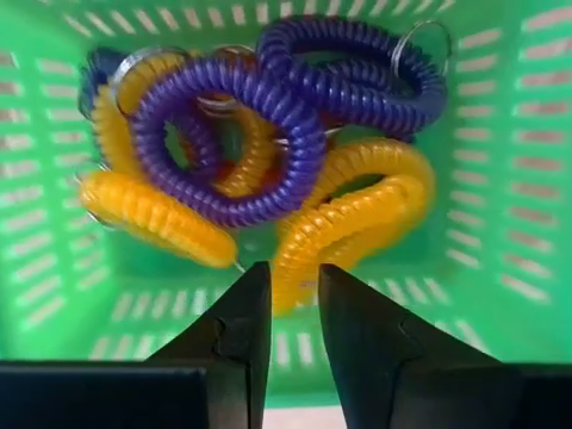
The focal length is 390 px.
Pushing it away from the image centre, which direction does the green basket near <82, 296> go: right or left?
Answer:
Left.
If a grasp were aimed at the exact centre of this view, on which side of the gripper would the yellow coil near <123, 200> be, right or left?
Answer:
Left.
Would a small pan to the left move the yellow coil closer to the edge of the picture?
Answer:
No.
